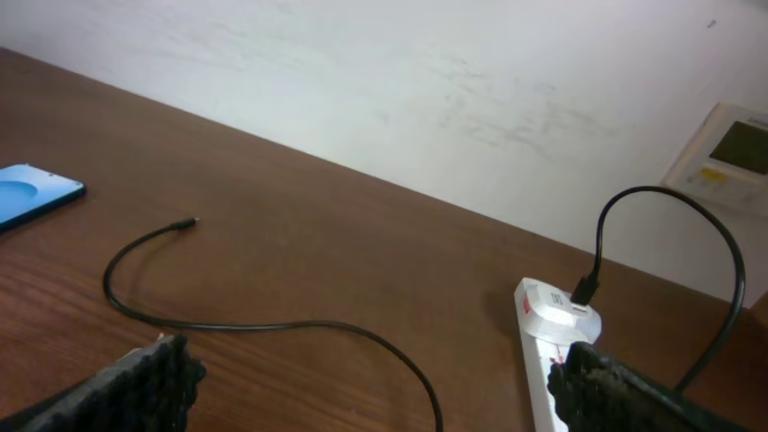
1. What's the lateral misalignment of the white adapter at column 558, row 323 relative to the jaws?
15.7 cm right
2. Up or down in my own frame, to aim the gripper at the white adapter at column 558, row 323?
Down
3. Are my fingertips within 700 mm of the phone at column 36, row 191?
Yes
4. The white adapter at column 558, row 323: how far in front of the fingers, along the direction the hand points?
20.4 cm
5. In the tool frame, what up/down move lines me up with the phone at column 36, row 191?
6.1 cm down
